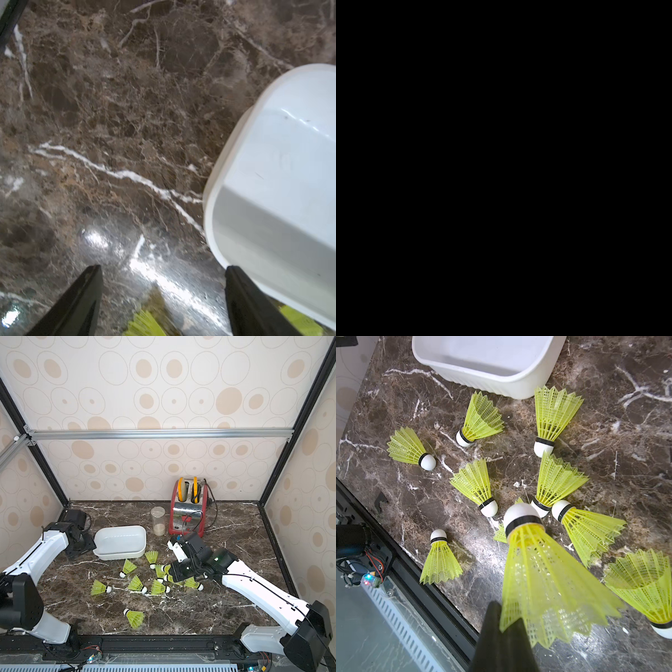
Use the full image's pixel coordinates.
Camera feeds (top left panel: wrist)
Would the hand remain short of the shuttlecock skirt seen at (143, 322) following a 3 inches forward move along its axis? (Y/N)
N.

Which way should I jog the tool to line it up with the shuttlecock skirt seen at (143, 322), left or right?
Left.

